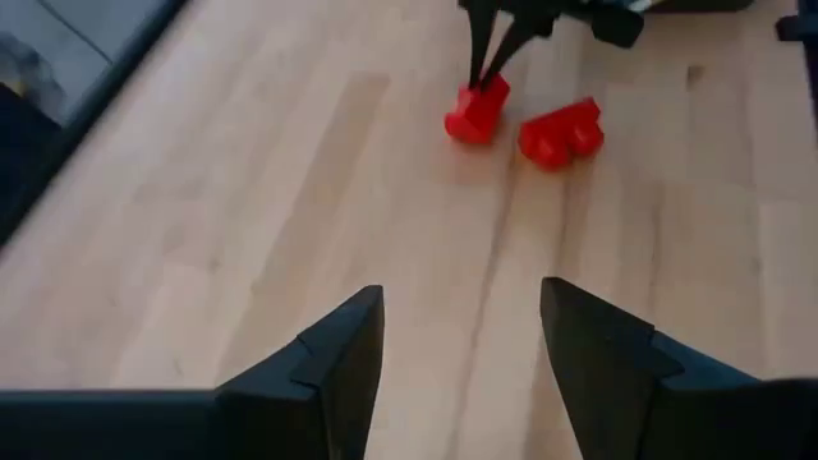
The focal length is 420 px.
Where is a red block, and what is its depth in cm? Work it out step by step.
Position in the image: (469, 122)
Opposite edges: (458, 100), (499, 115)
Apparent span = √((499 - 458)² + (115 - 100)²) = 44 px
Physical span ≈ 3.9 cm
Distance = focal length × physical span / apparent span = 420 × 3.9 / 44 = 37.2 cm
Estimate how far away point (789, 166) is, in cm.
33.1
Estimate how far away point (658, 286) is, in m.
0.304
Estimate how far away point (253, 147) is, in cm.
42.7
